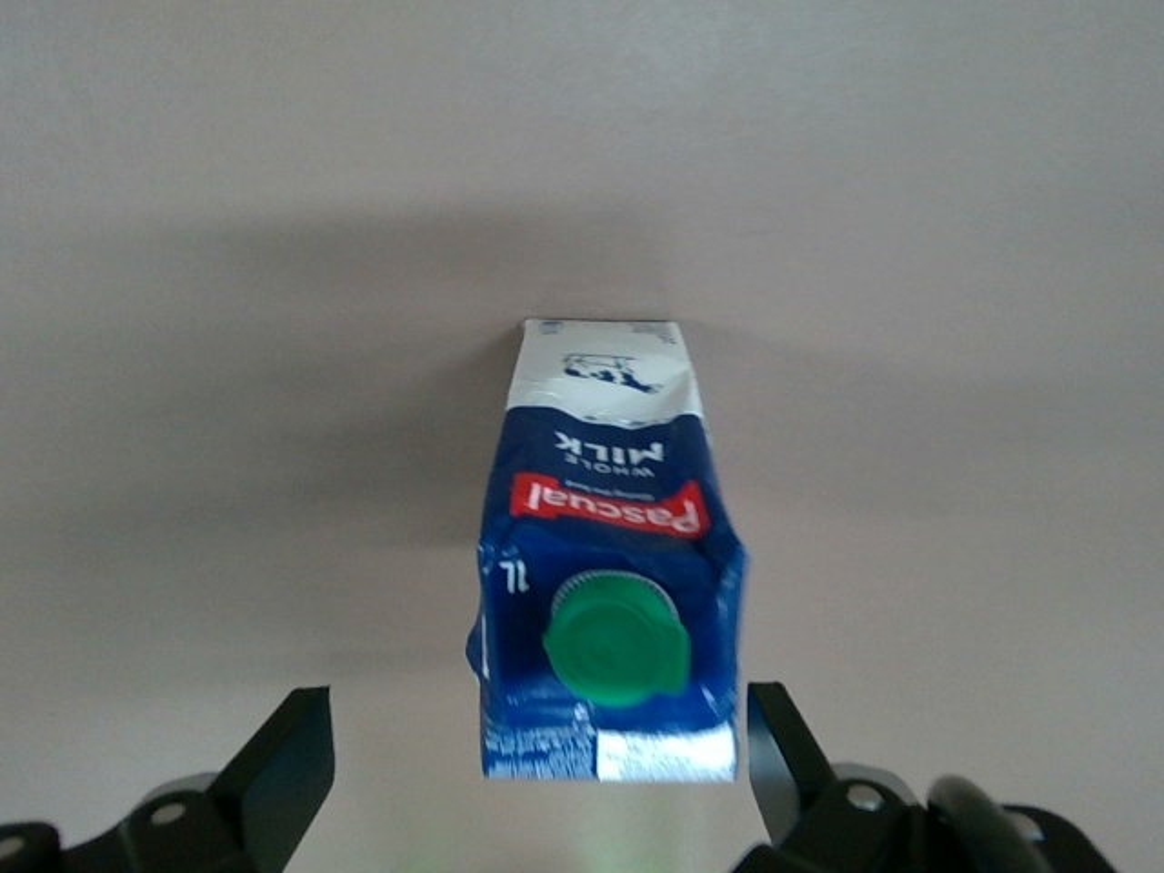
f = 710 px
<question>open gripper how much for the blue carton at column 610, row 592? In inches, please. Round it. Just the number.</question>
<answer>3</answer>
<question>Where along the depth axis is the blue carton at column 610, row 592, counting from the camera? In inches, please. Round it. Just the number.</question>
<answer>7</answer>
